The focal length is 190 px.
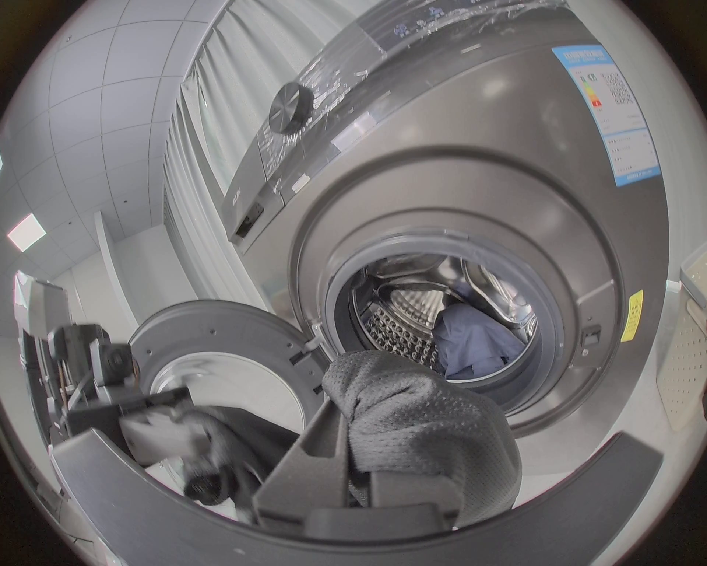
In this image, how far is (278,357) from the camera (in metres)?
0.298

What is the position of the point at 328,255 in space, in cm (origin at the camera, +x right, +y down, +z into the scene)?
(-3.5, -3.5, 24.7)

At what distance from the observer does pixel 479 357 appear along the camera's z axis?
1.032 feet

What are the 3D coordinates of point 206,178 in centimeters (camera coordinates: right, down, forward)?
(-125.9, -87.4, 124.6)

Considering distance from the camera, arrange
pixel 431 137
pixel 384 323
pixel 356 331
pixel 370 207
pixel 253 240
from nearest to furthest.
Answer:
pixel 431 137 < pixel 370 207 < pixel 253 240 < pixel 356 331 < pixel 384 323

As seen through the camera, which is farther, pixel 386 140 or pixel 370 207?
pixel 370 207

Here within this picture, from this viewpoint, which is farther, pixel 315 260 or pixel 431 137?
pixel 315 260

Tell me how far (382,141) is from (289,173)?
0.118 meters

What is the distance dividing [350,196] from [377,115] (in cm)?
8.2

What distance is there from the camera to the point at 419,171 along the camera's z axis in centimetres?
14.2

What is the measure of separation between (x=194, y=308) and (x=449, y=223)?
1.198ft

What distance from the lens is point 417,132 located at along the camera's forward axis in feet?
0.396

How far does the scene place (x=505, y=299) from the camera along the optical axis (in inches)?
15.43

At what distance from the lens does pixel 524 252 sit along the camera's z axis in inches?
4.92

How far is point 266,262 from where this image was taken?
1.051 feet

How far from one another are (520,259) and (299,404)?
1.272 ft

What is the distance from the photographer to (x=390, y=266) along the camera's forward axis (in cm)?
53.6
